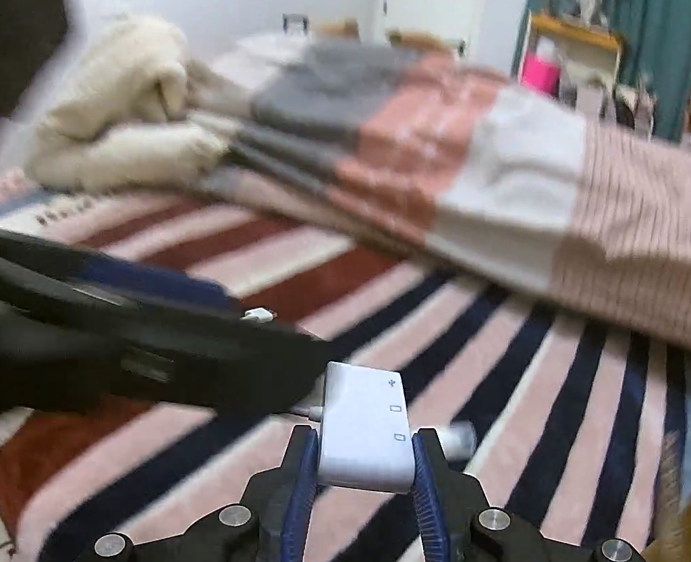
How far is the spot at column 146, row 80 from me, looking through this camera? Answer: Around 61.9 cm.
What's the camera's distance to the spot at column 457, row 216? Answer: It's 50.5 cm away.
Tell me the distance from the camera to the spot at column 505, row 59. Answer: Looks like 256.4 cm.
Please estimate how far the spot at column 467, row 5 lies from the spot at column 505, row 59. Answer: roughly 53.1 cm
Can you tell how far the spot at column 91, row 33 is from the camera? Answer: It's roughly 156.0 cm from the lens.
Nearer to camera: the spot at column 467, row 5, or the spot at column 225, row 104? Answer: Pretty sure it's the spot at column 225, row 104.
How far would I have to move to get from the spot at column 91, row 33 to the spot at column 457, row 216 in a straight line? Answer: I get 216.4 cm.
From where this photo was taken, how far away is the spot at column 225, row 113? Answer: Maybe 66.8 cm.
